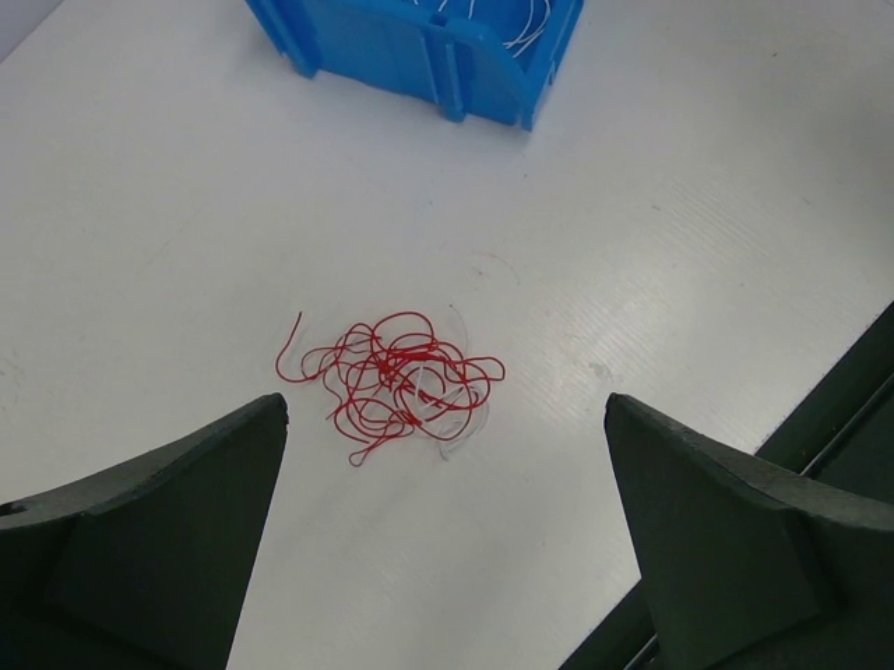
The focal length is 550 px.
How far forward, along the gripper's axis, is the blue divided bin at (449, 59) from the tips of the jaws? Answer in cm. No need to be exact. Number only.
28
